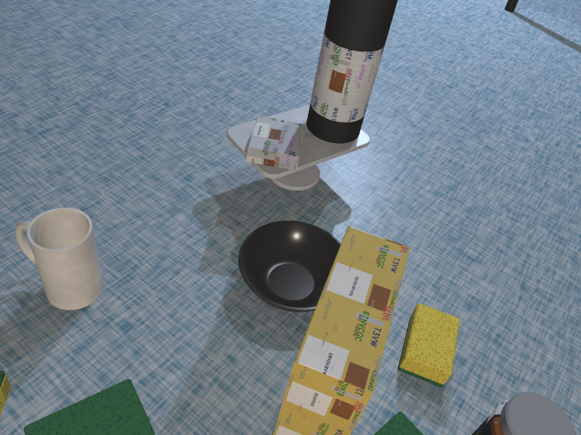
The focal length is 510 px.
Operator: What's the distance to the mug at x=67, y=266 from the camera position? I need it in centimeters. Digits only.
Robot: 56.4
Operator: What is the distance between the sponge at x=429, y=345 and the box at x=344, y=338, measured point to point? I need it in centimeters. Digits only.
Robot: 24.8
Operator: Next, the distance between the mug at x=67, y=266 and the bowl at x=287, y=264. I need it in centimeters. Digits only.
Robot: 28.4
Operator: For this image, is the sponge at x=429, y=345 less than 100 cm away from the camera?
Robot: Yes
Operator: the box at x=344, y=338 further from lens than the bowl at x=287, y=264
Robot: No
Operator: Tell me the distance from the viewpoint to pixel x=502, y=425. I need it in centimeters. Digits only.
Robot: 45.7
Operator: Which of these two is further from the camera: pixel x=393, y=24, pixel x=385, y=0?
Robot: pixel x=393, y=24
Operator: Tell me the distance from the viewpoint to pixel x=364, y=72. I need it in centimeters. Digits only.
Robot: 71.9
